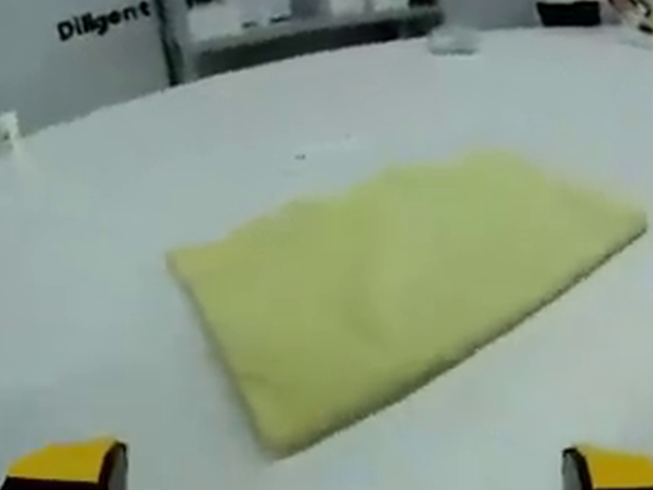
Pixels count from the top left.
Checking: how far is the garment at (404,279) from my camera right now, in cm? Around 32.7 cm.
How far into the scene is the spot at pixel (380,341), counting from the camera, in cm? Close to 27.9 cm.
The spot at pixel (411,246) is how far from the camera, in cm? Depth: 35.9 cm.
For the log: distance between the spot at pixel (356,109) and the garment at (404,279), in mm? Estimated: 422 mm.
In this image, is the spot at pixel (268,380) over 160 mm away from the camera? Yep.
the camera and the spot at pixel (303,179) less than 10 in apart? Nope.
